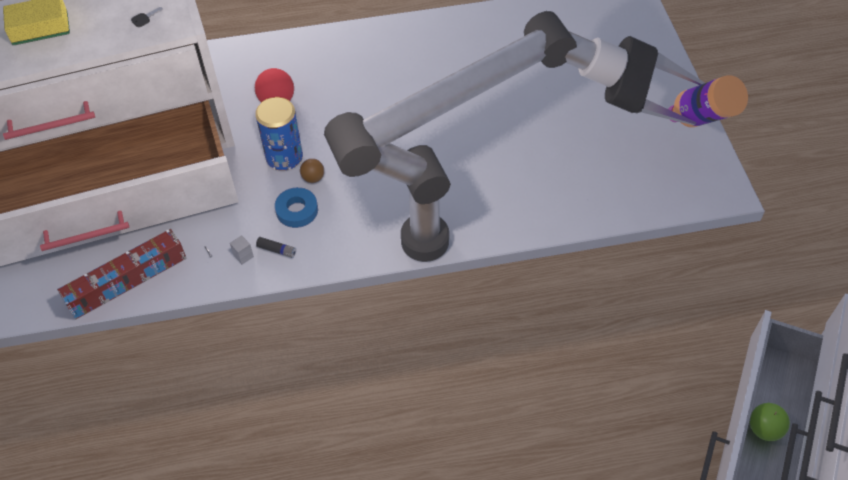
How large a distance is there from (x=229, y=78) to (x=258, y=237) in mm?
392

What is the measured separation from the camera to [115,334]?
218.2cm

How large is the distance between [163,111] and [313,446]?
787 mm

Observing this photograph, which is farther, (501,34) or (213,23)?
(213,23)

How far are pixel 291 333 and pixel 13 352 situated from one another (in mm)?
627

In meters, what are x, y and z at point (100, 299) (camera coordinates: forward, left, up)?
(1.503, 0.509, -0.094)

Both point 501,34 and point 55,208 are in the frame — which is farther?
point 501,34

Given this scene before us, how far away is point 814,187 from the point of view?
2397 millimetres

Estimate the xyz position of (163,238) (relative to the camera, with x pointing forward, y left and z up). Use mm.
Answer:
(1532, 418, 2)

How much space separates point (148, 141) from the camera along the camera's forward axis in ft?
5.54

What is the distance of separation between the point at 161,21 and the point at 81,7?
5.42 inches

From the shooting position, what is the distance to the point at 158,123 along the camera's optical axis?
166.4 cm

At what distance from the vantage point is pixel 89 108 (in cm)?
151.2

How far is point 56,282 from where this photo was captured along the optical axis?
154.2 centimetres

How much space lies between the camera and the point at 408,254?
1.55 meters

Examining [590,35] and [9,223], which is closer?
[9,223]

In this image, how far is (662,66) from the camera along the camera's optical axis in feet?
5.09

